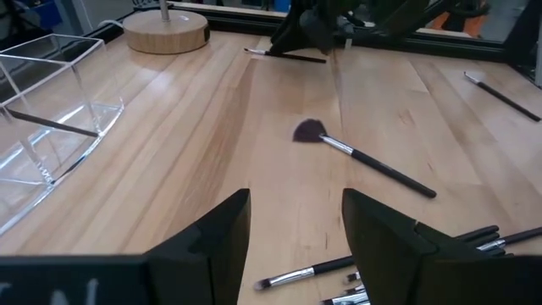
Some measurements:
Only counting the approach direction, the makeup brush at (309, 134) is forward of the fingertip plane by 0.20 metres.
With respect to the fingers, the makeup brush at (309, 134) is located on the right.
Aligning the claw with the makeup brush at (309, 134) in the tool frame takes 0.03 metres right and 0.03 metres down.
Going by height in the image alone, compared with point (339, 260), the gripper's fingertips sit higher.
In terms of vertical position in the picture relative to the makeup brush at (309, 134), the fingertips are further down.
